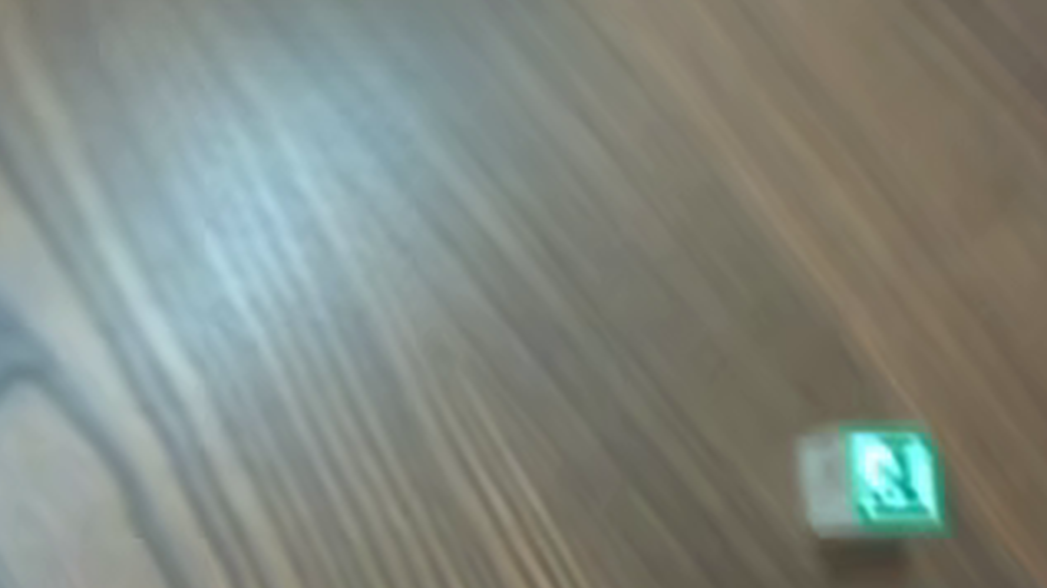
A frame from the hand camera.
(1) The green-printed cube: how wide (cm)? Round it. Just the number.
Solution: 4
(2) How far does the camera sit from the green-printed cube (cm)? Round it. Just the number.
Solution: 33
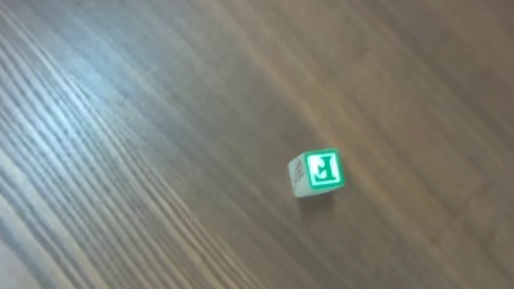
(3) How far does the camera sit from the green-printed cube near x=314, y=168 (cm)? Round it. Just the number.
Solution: 33
